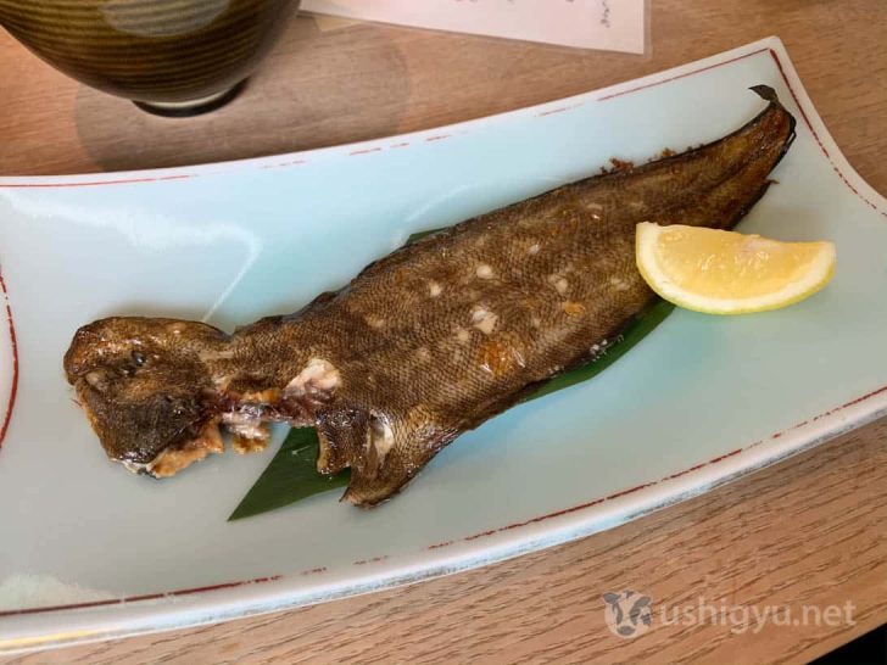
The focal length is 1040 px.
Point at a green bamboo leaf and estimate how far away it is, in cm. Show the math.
Location: (305, 441)
Edges: (228, 518), (674, 306)
Apparent size = sqrt((674 - 228)^2 + (518 - 306)^2) = 494 px
Physical size: about 15.0 cm
Depth = focal length * physical size / apparent size = 1040 * 15.0 / 494 = 31.6 cm
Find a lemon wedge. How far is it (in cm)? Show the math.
Location: (730, 268)
Edges: (637, 261), (830, 278)
Apparent size = sqrt((830 - 637)^2 + (278 - 261)^2) = 194 px
Physical size: about 6.2 cm
Depth = focal length * physical size / apparent size = 1040 * 6.2 / 194 = 33.2 cm
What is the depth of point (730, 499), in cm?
32.1
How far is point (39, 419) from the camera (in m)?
0.319
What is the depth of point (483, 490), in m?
0.311
